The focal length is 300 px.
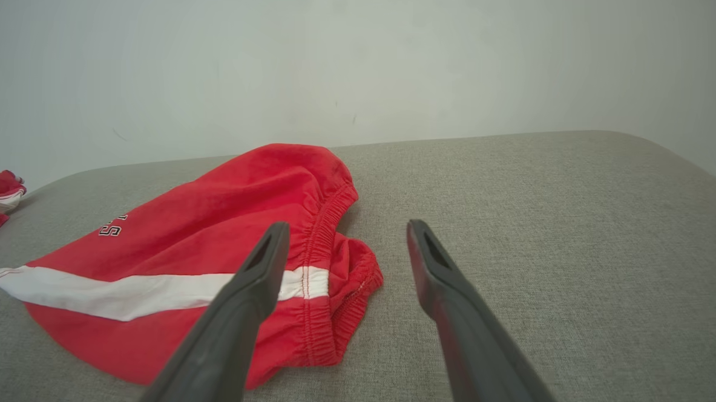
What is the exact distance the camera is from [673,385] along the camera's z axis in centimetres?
14.1

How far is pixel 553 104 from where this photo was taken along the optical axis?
54.3 centimetres

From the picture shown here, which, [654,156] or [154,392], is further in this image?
[654,156]

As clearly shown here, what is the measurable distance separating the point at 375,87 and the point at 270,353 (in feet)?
1.676

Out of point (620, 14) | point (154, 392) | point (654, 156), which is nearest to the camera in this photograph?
point (154, 392)

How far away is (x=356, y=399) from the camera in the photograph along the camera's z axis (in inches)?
6.34

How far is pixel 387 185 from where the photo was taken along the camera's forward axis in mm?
325

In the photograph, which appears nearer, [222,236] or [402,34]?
[222,236]

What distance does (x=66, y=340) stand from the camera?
0.205 metres

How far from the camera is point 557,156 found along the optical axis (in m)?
0.352

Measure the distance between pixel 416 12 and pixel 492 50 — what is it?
0.487 ft

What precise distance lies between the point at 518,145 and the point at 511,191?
0.142 meters

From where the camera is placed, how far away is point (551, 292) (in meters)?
0.195

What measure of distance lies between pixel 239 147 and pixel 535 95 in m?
0.605

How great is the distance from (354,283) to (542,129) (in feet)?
1.827

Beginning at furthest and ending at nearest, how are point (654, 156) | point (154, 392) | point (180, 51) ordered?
1. point (180, 51)
2. point (654, 156)
3. point (154, 392)

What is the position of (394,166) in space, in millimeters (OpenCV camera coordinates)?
(44, -42, 364)

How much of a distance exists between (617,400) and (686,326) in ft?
0.229

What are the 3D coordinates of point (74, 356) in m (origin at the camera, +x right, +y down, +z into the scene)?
(-0.201, 0.111, 0.200)

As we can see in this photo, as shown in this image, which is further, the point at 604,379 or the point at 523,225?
the point at 523,225

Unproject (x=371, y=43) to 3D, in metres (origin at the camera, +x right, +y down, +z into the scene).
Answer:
(0.025, -0.282, 0.525)

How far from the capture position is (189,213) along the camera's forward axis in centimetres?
23.8

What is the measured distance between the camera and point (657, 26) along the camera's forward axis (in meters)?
0.458
